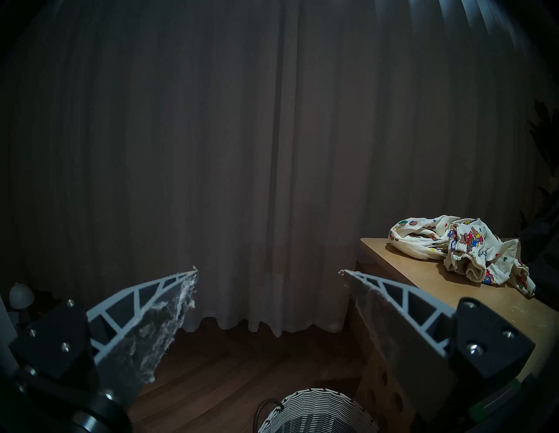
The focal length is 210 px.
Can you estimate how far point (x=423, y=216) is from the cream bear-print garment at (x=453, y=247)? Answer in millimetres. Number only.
907
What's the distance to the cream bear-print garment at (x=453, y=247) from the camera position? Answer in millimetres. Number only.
327
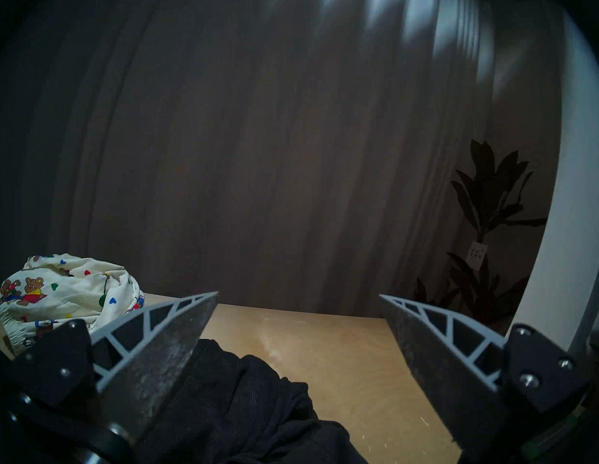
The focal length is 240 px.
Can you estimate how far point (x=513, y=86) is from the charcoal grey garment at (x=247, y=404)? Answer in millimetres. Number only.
2022
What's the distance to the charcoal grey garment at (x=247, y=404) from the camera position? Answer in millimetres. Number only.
183
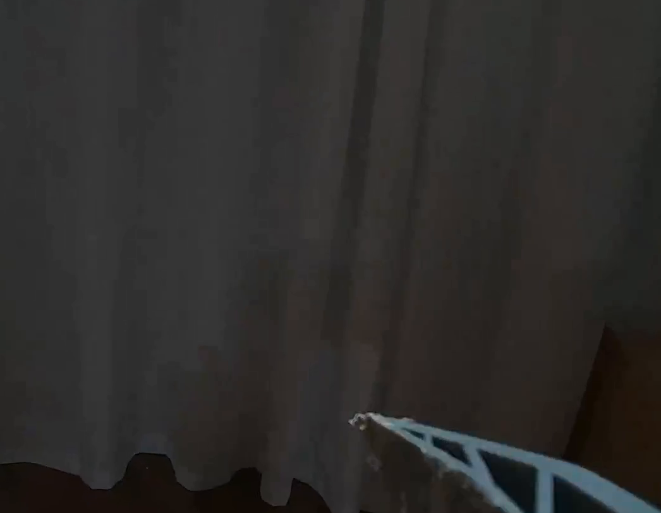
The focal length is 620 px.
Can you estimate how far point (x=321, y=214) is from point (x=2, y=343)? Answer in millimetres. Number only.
652
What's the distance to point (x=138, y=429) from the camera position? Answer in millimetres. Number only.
1209
